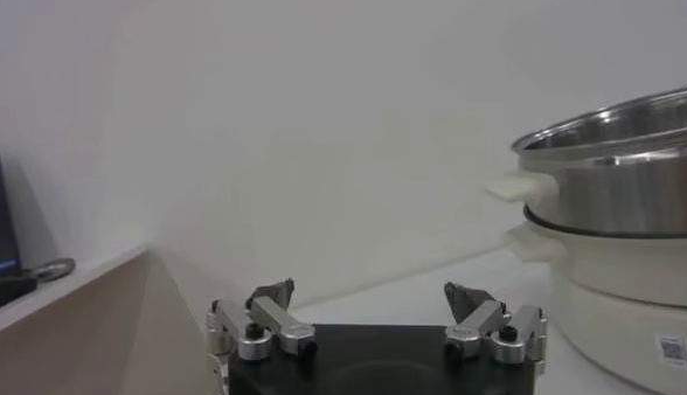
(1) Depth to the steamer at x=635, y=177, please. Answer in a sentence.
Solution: The distance from the camera to the steamer at x=635, y=177 is 26.8 cm.
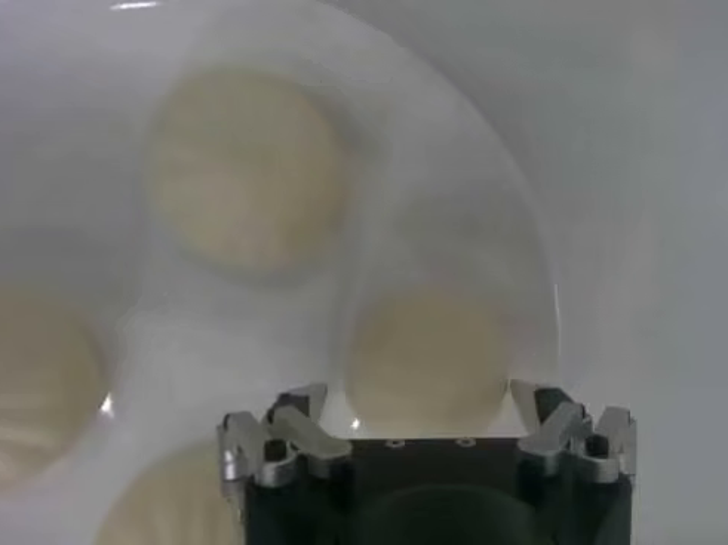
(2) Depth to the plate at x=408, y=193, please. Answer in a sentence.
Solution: The distance from the camera to the plate at x=408, y=193 is 23.1 cm.
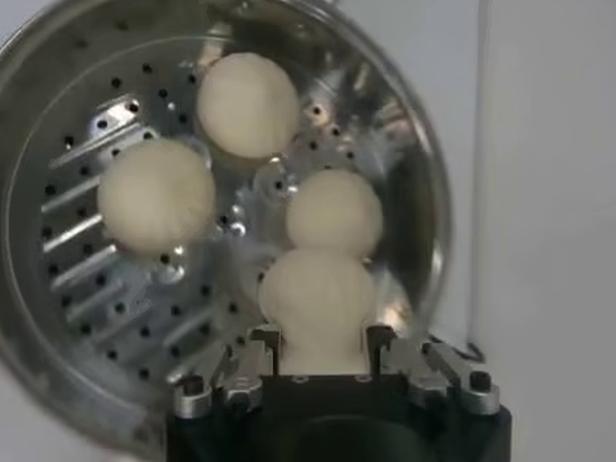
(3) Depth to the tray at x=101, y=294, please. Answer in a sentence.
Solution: The distance from the camera to the tray at x=101, y=294 is 29.0 cm.
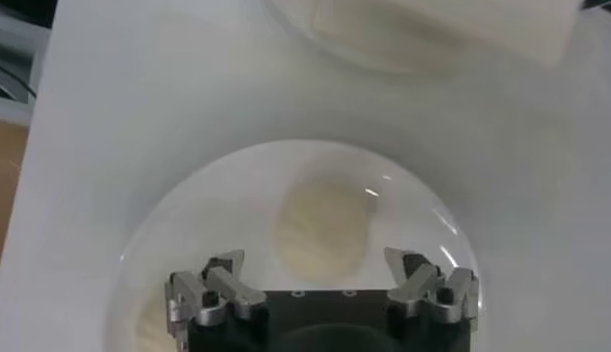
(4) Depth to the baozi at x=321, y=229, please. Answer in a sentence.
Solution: The distance from the camera to the baozi at x=321, y=229 is 30.1 cm.
